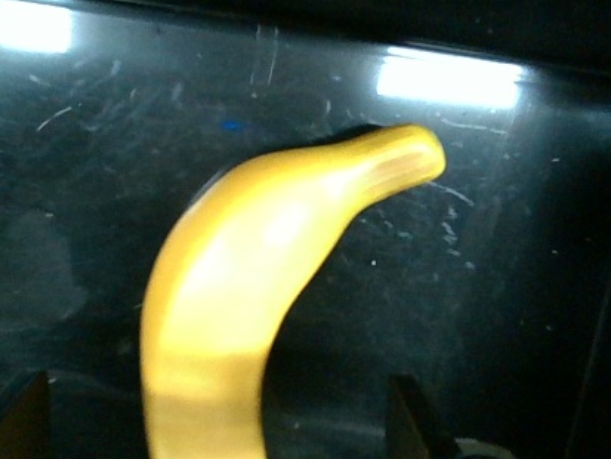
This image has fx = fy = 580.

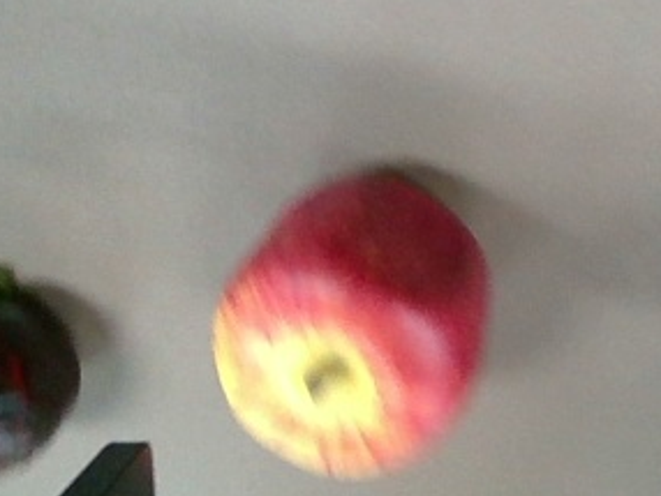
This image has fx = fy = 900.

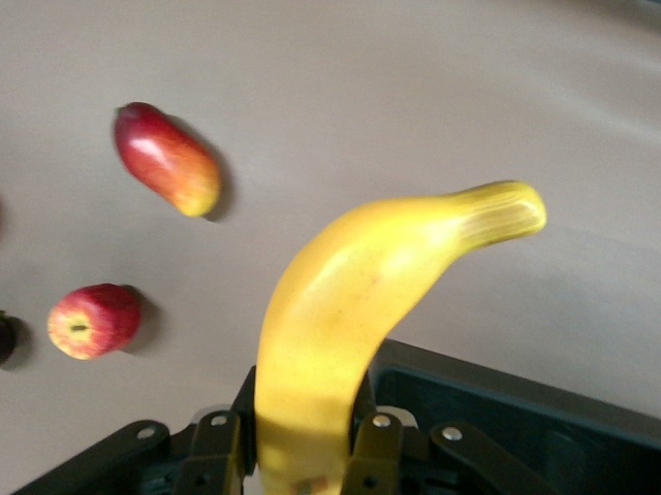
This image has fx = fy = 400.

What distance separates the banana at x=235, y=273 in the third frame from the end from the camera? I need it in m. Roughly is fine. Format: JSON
{"answer_m": 0.15}
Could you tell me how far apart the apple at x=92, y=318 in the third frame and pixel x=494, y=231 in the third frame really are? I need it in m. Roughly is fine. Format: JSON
{"answer_m": 0.37}
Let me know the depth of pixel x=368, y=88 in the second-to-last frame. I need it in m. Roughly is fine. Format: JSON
{"answer_m": 0.25}
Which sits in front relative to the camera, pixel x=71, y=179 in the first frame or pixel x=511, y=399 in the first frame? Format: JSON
{"answer": "pixel x=71, y=179 in the first frame"}
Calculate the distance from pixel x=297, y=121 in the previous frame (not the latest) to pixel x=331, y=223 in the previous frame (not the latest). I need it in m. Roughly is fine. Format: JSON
{"answer_m": 0.05}
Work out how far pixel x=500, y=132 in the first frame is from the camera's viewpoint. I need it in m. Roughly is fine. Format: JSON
{"answer_m": 0.18}
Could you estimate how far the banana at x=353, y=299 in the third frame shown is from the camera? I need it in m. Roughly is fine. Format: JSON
{"answer_m": 0.12}
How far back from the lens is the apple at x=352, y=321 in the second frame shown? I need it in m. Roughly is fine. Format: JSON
{"answer_m": 0.21}
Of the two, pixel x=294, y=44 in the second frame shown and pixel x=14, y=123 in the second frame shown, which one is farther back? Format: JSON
{"answer": "pixel x=14, y=123 in the second frame shown"}
